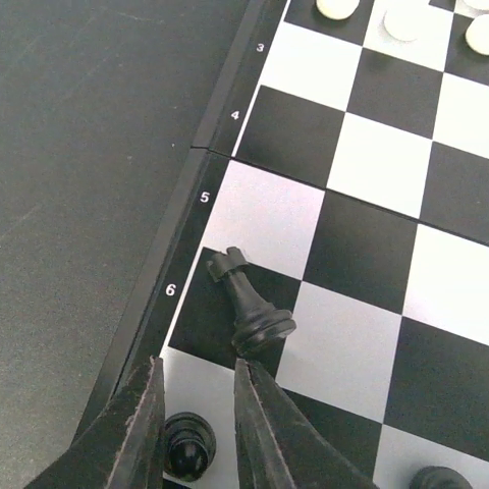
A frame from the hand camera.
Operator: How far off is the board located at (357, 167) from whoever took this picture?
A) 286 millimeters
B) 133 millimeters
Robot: B)
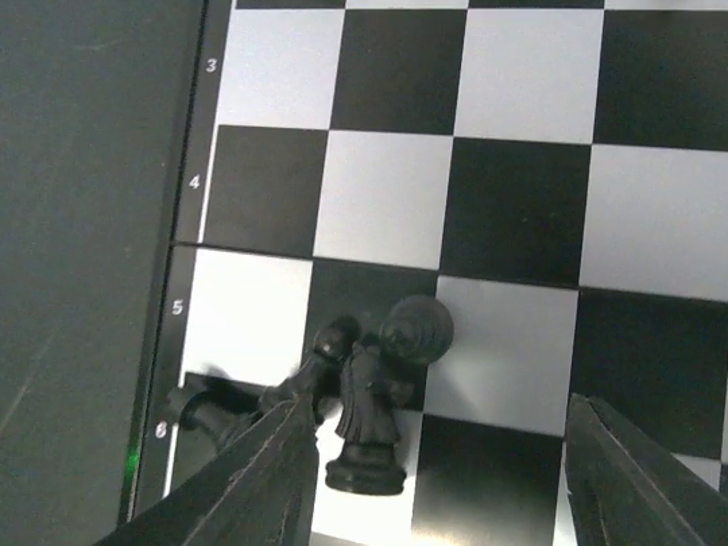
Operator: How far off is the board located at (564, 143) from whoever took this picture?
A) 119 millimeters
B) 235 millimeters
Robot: A)
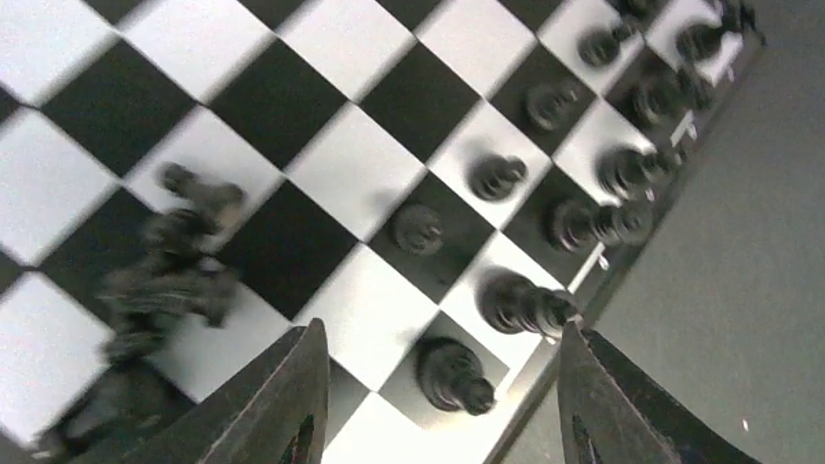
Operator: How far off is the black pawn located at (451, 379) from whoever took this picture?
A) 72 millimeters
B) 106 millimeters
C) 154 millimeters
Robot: C)
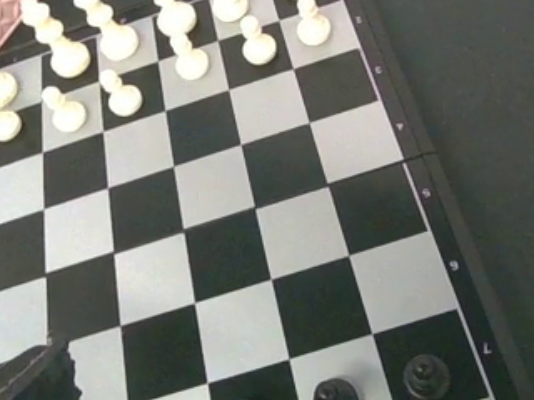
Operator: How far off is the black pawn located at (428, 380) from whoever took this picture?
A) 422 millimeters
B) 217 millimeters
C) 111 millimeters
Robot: B)
